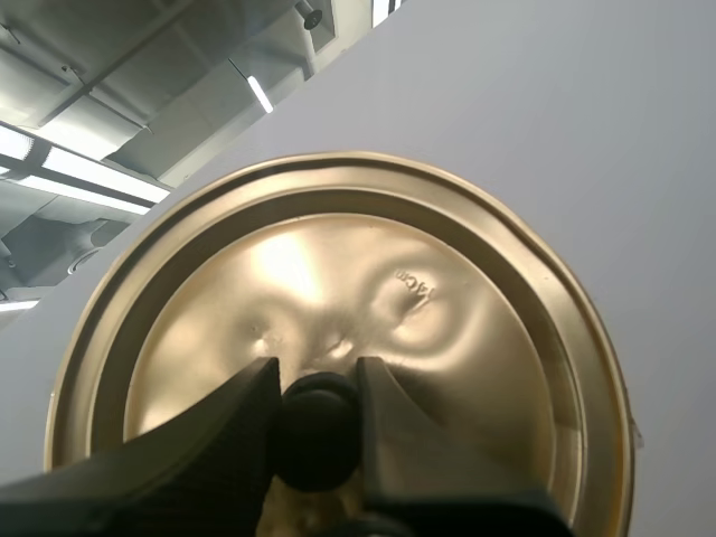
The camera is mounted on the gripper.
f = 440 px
Input: Depth to the spot at pixel column 581, row 190, please. Roughly is fine.
Output: 30 cm
Input: Does the spot at pixel column 83, row 239 appear closer to the camera than the spot at pixel column 649, row 282 in this picture? Answer yes or no.
Output: No
Input: Estimate depth: the spot at pixel column 431, row 49. Roughly is fine.
Output: 31 cm
Input: How far is the spot at pixel column 542, row 18 from me, looking through this camera? Roughly is fine.
Output: 32 cm
Input: what is distance of the spot at pixel column 109, row 75 to the camera
Roughly is fine.
Output: 144 cm
